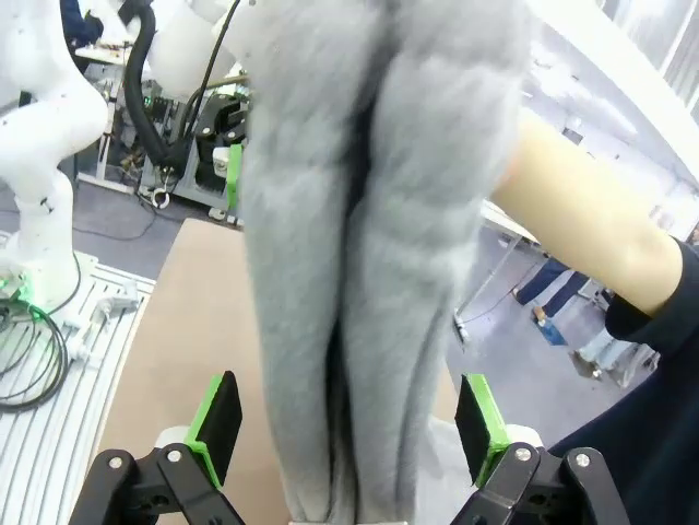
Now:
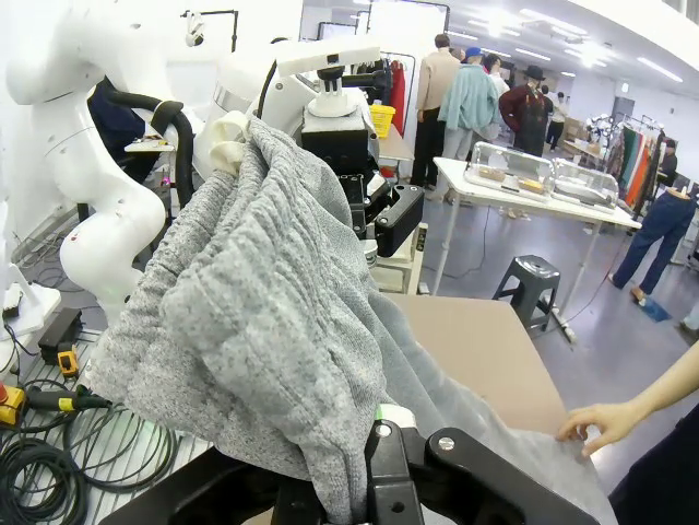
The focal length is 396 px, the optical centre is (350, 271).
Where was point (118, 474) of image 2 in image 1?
[5, 390]
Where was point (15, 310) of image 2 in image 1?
out of view
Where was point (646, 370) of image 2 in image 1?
[533, 386]
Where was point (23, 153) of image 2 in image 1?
out of view
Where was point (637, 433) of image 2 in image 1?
hidden
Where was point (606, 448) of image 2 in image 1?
hidden
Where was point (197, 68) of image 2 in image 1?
out of view
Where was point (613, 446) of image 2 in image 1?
hidden
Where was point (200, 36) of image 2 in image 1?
out of view
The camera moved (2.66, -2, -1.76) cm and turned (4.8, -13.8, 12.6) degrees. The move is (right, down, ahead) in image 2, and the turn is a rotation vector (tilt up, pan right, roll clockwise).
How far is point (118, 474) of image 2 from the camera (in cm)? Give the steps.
Same point in image 1: (5, 390)
Lens distortion: too large to triangulate
Estimated depth: about 55.4 cm
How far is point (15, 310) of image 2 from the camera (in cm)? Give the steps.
Same point in image 1: out of view, so can't triangulate
Estimated depth: about 74.7 cm
